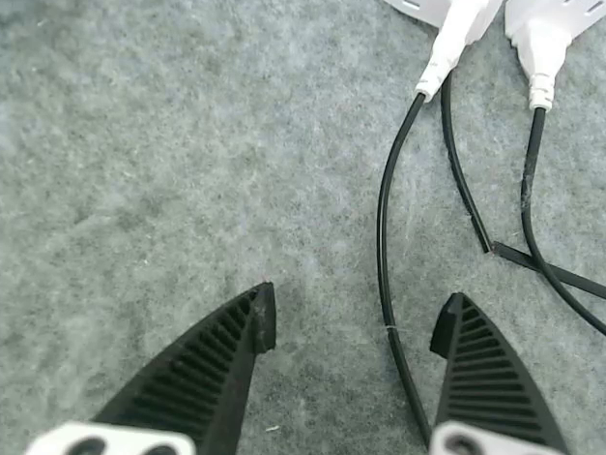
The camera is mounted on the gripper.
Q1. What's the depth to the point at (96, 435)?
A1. Along the camera's viewing axis, the point at (96, 435) is 2.8 in out.

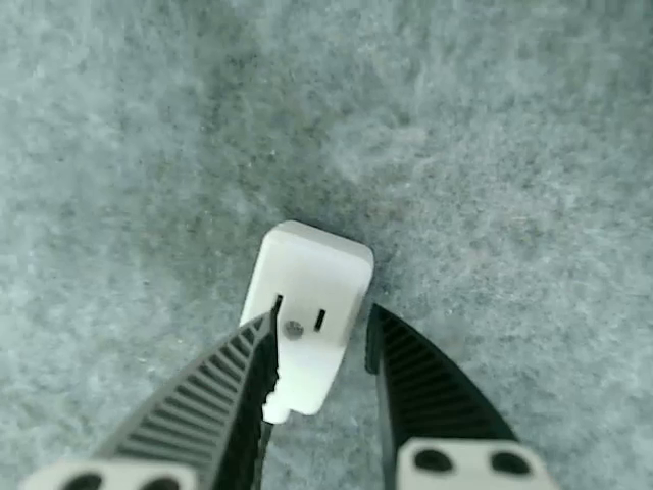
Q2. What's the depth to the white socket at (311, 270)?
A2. Along the camera's viewing axis, the white socket at (311, 270) is 4.7 in out.

